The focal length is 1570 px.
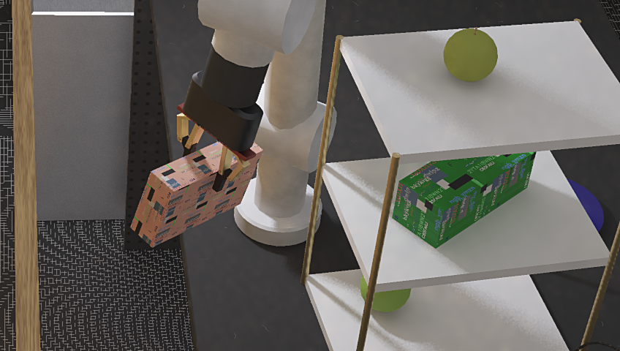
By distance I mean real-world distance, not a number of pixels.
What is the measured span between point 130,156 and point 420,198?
1.371 metres

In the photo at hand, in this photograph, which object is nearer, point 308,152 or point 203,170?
point 203,170

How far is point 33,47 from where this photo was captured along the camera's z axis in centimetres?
316.4

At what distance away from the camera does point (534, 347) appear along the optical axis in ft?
7.174

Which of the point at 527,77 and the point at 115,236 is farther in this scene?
the point at 115,236

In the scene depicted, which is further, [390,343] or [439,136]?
[390,343]

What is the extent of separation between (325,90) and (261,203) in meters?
0.375

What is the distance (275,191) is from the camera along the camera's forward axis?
2276 mm

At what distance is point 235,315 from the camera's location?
86.29 inches

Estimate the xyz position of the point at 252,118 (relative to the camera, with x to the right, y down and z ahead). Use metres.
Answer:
(-0.068, -0.068, 1.869)

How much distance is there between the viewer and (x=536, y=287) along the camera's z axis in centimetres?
230.2

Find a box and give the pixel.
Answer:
[188, 194]

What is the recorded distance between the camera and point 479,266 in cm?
199.3

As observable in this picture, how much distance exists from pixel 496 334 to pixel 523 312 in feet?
0.212

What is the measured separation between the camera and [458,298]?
2.245m

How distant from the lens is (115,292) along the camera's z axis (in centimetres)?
332.6

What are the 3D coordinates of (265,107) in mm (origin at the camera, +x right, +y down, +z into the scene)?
(-63, -96, 2198)

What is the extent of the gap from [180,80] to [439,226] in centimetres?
74.9
